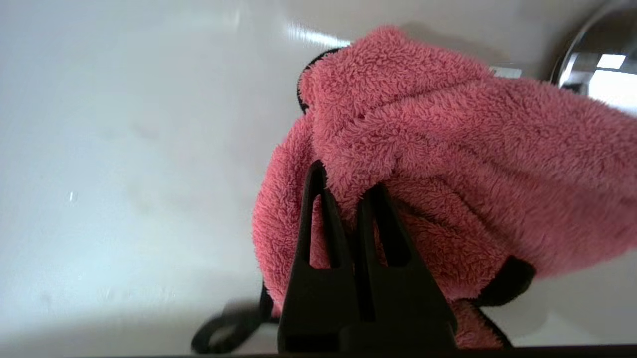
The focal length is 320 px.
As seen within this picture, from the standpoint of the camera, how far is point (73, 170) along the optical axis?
0.177 metres

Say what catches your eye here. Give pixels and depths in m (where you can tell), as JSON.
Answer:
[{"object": "chrome drain plug", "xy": [597, 70]}, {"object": "basin floor", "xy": [124, 149], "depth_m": 0.173}, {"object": "towel", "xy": [437, 149]}]

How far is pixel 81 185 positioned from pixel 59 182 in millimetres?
12

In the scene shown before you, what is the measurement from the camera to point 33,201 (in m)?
0.182

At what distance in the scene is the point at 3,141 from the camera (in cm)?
17.7

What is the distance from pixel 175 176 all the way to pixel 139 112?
0.038 meters

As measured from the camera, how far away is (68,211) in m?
0.183

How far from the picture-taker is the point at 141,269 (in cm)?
18.8

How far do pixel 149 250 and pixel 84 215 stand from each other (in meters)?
0.042

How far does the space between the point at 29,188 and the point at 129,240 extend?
2.48 inches

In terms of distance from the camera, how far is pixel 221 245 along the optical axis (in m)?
0.180

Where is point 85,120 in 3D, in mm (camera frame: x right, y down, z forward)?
(-126, -33, 169)

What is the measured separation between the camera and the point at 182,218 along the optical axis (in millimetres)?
178

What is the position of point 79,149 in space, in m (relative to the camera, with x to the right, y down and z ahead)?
(-0.133, -0.018, 0.174)

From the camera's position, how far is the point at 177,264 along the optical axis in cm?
18.5
